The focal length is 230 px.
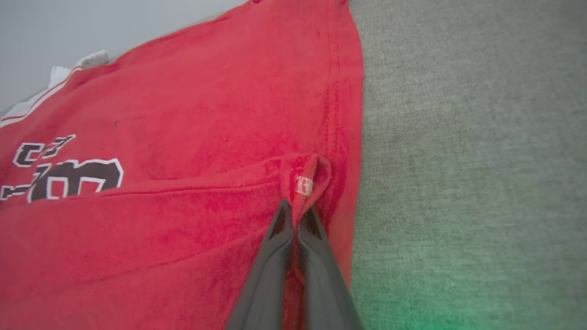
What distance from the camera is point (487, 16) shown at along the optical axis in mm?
123

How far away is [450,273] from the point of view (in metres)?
0.08

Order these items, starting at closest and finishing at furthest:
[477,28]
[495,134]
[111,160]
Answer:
[495,134] → [477,28] → [111,160]

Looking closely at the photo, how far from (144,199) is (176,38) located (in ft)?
0.52

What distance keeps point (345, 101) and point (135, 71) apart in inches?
7.31

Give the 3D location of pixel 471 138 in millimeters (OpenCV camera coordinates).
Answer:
(76, -11, 96)

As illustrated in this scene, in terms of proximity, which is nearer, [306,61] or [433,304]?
[433,304]

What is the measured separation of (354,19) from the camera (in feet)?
0.50

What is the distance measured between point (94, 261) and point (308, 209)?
12.2 cm

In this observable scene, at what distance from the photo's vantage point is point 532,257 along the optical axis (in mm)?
74

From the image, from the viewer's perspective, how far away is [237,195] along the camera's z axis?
110 mm

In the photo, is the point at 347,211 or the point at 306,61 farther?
the point at 306,61

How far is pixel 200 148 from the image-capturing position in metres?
0.13

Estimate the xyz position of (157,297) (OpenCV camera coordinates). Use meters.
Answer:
(-0.062, 0.060, 0.101)

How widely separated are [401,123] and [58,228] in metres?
0.21

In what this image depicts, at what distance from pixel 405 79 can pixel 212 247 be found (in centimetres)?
12.7

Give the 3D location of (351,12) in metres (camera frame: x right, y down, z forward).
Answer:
(0.041, -0.108, 0.157)

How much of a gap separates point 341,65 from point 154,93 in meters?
0.14

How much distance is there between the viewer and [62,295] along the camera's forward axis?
11.6 centimetres

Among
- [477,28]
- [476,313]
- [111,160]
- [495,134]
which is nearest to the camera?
[476,313]

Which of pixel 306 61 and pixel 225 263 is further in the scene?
pixel 306 61

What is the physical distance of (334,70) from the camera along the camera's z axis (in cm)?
13.1

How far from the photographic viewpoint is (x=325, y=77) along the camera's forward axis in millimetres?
129
